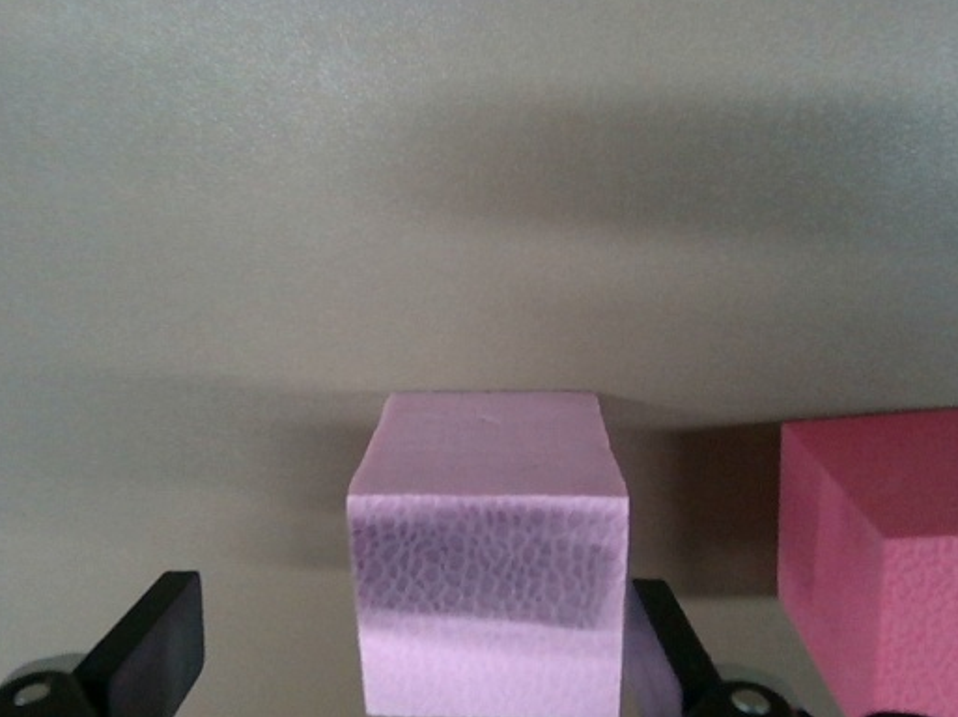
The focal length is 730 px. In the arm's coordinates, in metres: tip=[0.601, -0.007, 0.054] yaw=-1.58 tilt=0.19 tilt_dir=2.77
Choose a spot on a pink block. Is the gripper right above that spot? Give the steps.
Pink block: at (492, 559)
Going straight down, the gripper lands at: (416, 614)
Error right in the picture: about 0.018 m
Error up in the picture: about 0.018 m
Picture right, in the arm's axes = (cos(yaw), sin(yaw)) = (cos(-1.58), sin(-1.58)) = (-0.009, -1.000)
Picture up, in the arm's axes = (-sin(yaw), cos(yaw)) = (1.000, -0.009)
Move = error right * picture right + error up * picture up = 0.018 * (-0.009, -1.000) + 0.018 * (1.000, -0.009) = (0.018, -0.018) m
New position = tip + move = (0.601, -0.007) + (0.018, -0.018) = (0.619, -0.025) m
Length of the move = sqrt(0.018^2 + (-0.018)^2) = 0.025 m
Lined up (within 0.02 m)? 0.025 >= 0.02, so no
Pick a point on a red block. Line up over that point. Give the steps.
Red block: at (923, 566)
Going straight down, the gripper lands at: (416, 614)
Error right in the picture: about 0.110 m
Error up in the picture: about 0.014 m
Picture right, in the arm's axes = (cos(yaw), sin(yaw)) = (cos(-1.58), sin(-1.58)) = (-0.009, -1.000)
Picture up, in the arm's axes = (-sin(yaw), cos(yaw)) = (1.000, -0.009)
Move = error right * picture right + error up * picture up = 0.110 * (-0.009, -1.000) + 0.014 * (1.000, -0.009) = (0.013, -0.110) m
New position = tip + move = (0.601, -0.007) + (0.013, -0.110) = (0.614, -0.117) m
Length of the move = sqrt(0.013^2 + (-0.110)^2) = 0.111 m
Already lined up (within 0.02 m)? 0.111 >= 0.02, so no
